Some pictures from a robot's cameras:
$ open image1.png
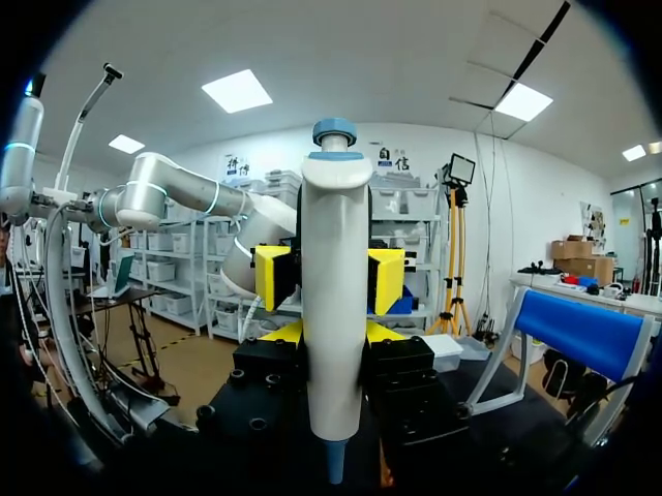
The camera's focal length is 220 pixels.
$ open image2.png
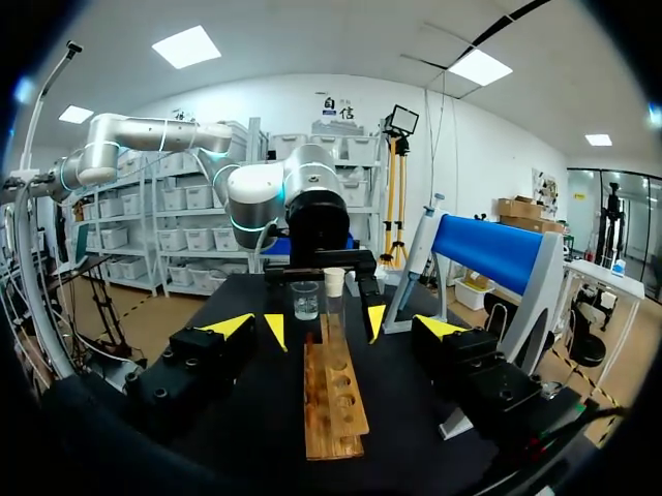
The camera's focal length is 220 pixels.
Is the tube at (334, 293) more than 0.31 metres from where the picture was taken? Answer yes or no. No.
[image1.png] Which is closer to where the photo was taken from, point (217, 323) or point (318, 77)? Point (318, 77).
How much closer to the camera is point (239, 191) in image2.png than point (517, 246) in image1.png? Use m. 1.76 metres.
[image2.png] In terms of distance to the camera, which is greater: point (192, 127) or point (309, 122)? Point (309, 122).
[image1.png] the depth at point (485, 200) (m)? 2.18 metres.
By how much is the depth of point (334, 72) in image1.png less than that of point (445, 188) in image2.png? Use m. 0.99 metres.
